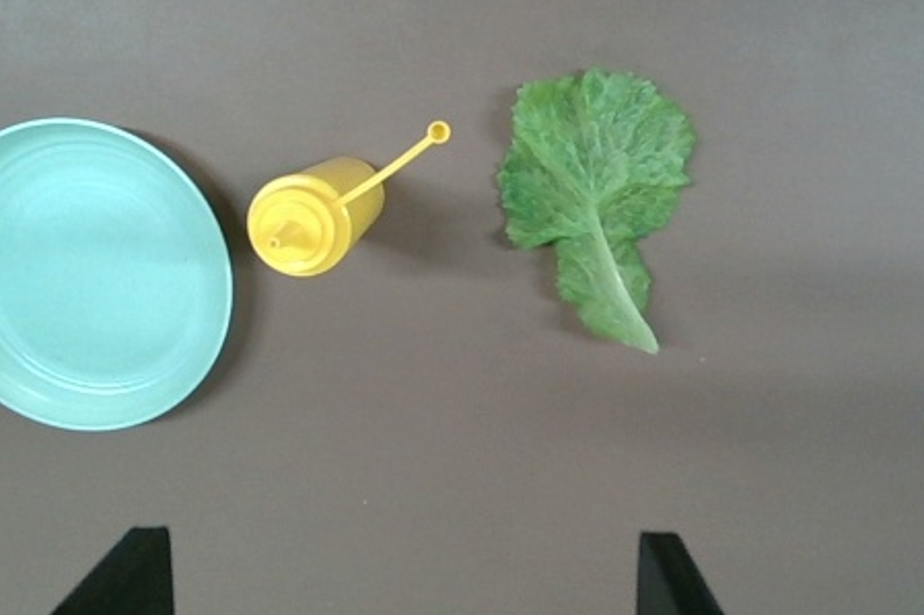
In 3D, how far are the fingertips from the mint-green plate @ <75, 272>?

42.2 cm

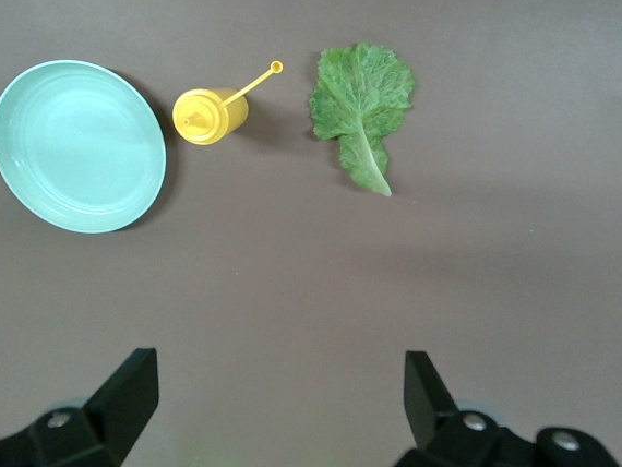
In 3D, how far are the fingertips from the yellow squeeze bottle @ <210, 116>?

23.8 cm

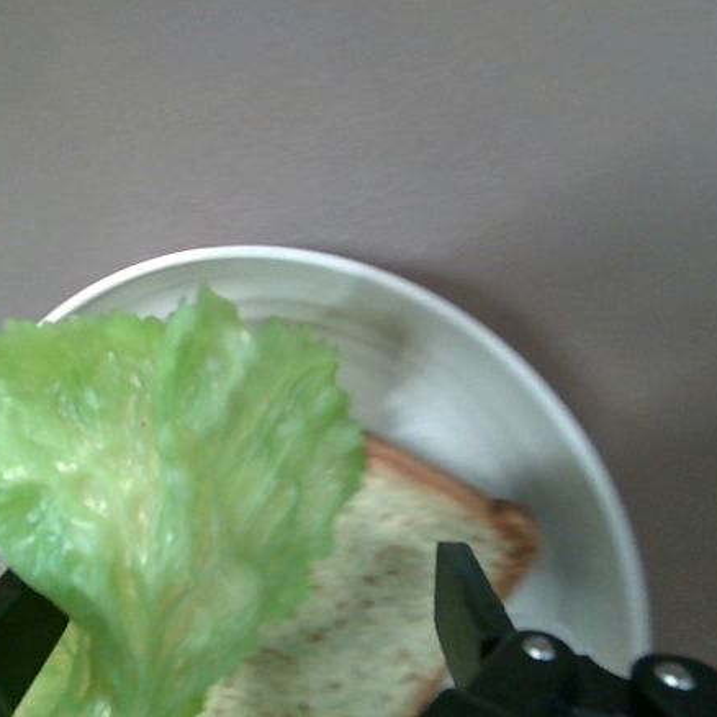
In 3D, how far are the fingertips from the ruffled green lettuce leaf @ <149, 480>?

5.7 cm

